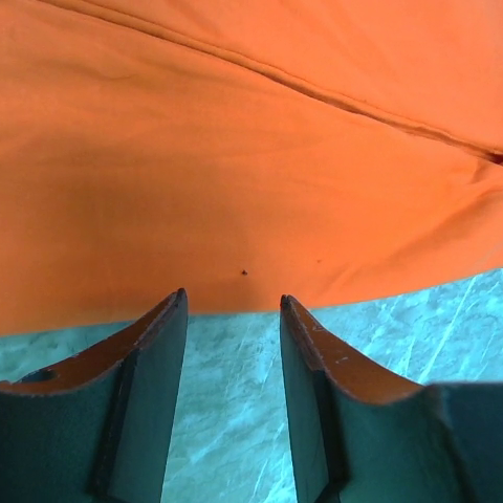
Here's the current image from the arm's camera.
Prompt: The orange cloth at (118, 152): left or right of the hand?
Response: Hmm, left.

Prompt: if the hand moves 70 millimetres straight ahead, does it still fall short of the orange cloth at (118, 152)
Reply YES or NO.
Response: NO

